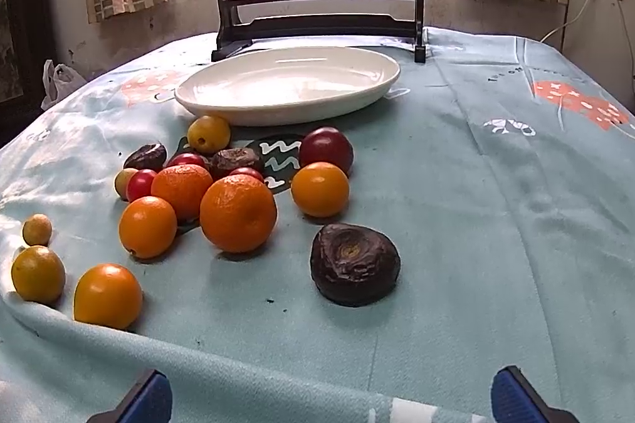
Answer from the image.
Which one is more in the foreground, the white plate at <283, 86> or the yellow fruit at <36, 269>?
the yellow fruit
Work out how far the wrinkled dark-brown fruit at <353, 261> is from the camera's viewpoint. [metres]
0.189 m
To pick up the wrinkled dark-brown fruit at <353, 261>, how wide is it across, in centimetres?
4.5 cm
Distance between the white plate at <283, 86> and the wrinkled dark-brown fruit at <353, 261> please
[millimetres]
331 mm
